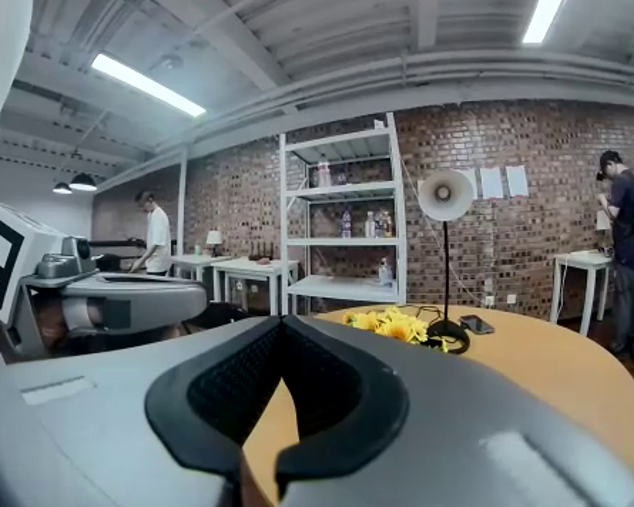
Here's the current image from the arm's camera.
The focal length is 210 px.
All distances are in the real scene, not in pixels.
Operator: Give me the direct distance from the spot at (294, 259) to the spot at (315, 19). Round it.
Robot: Around 2.5 m.
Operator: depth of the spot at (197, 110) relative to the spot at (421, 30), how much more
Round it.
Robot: Around 0.6 m.
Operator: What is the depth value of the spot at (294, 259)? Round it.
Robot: Around 2.5 m.
